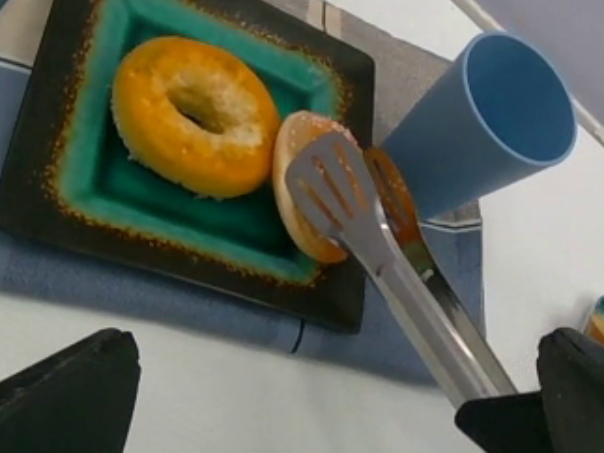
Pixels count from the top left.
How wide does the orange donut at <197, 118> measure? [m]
My estimate is 0.088 metres.
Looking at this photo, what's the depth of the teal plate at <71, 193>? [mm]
It's roughly 361 millimetres from the lens.
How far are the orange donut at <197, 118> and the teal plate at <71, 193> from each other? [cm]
Around 8.0 centimetres.
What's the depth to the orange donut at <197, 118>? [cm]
Roughly 40.0 centimetres from the viewpoint.
